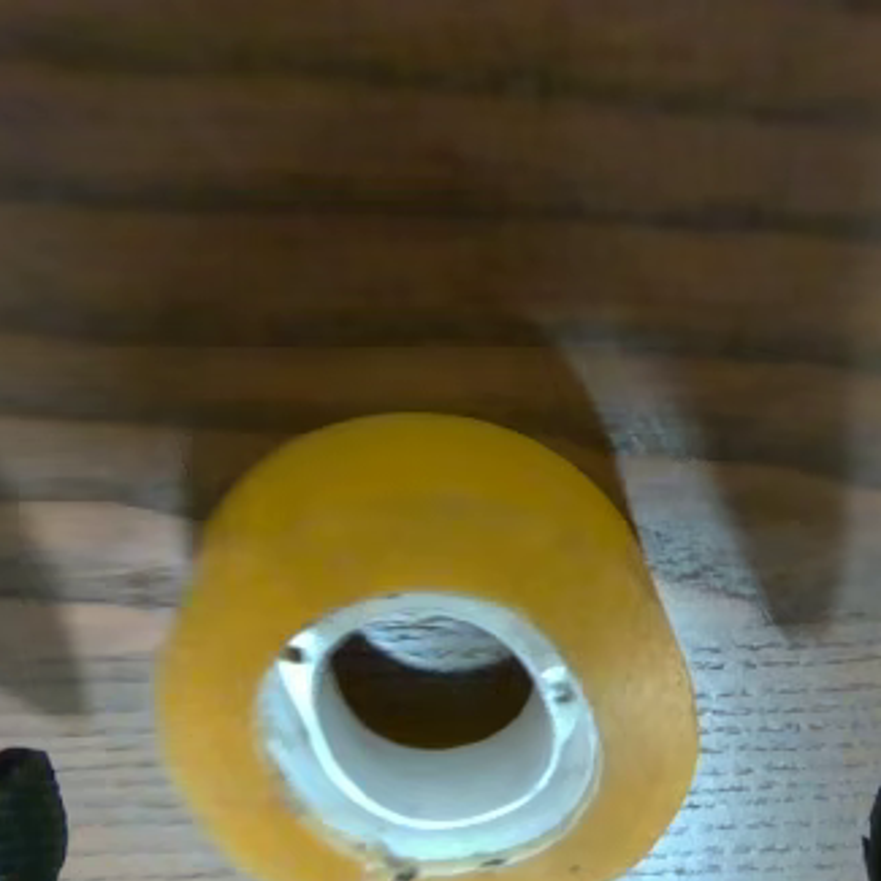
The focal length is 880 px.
Input: you're the gripper. is the tape roll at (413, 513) less than 0.59 inches from your fingertips? True or false?
Output: False.
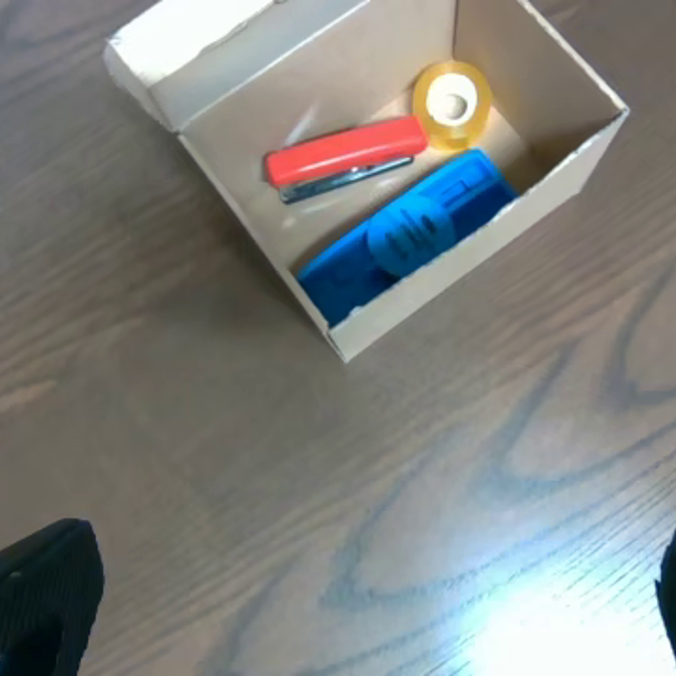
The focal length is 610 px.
Input: you're the gripper. is the tape roll less than 7 inches from your fingertips? True or false?
Output: False.
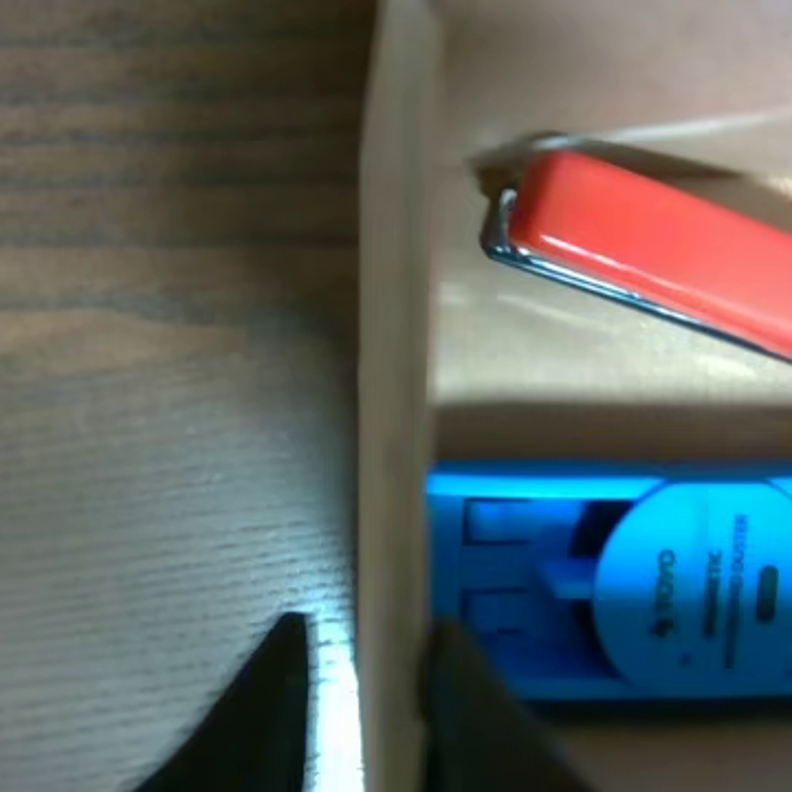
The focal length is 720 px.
Input: you're the gripper. is the blue magnetic whiteboard duster less than 1.8 inches from your fingertips? True or false?
Output: False.
